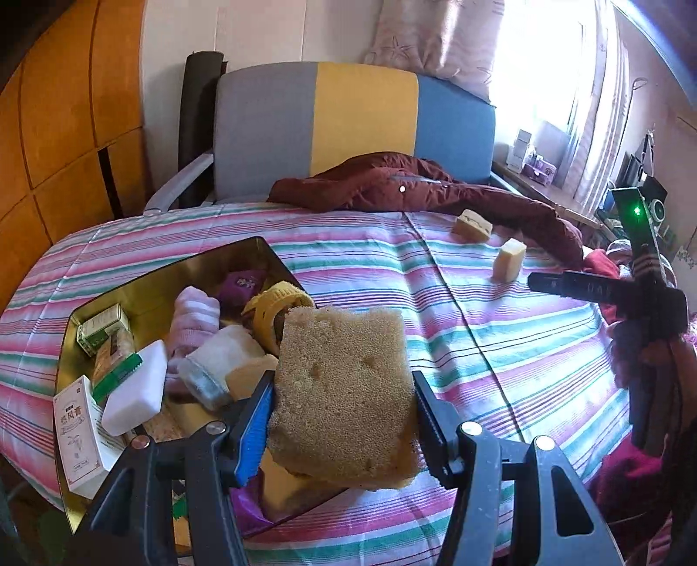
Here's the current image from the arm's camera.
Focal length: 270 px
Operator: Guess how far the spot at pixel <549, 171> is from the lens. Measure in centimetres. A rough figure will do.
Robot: 103
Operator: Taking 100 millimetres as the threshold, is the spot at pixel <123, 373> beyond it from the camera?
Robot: yes
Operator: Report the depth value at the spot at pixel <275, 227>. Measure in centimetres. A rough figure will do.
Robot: 41
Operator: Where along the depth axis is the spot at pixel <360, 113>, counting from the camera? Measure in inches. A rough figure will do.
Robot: 31
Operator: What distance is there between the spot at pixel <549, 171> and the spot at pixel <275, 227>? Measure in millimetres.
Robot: 1540
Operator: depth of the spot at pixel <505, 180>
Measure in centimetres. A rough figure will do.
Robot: 104
